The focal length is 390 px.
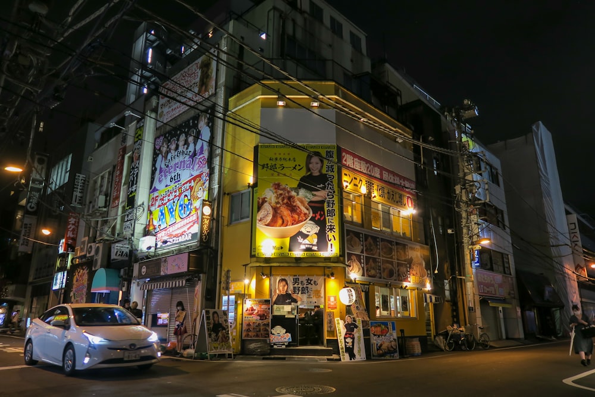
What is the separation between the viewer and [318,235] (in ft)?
53.0

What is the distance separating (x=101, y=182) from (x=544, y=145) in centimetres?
3644

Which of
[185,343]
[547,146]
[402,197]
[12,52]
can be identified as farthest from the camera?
[547,146]

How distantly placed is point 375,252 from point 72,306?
12490 mm

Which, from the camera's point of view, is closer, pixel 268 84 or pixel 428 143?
pixel 268 84

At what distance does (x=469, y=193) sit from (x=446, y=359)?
1011cm

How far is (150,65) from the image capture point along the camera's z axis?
26.7m

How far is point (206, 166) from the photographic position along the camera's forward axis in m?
18.8

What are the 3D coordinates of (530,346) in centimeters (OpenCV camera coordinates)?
(1323, 838, 2238)

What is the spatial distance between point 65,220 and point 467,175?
29767 millimetres

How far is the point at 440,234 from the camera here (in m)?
23.4

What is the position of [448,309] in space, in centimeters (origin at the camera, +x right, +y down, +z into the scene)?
(872, 641, 2269)

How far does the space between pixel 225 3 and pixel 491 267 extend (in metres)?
24.2

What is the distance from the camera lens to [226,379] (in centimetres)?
870

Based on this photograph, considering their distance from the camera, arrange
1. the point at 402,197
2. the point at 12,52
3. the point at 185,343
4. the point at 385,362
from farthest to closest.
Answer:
1. the point at 402,197
2. the point at 185,343
3. the point at 385,362
4. the point at 12,52

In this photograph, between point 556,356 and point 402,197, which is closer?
point 556,356

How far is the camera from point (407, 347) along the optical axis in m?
16.5

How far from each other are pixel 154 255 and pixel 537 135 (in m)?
32.8

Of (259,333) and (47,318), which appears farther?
(259,333)

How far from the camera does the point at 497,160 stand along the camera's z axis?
31797 mm

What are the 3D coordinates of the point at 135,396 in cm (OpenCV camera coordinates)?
(-276, 336, 671)

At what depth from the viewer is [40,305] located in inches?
1305

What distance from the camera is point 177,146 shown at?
20.9 m
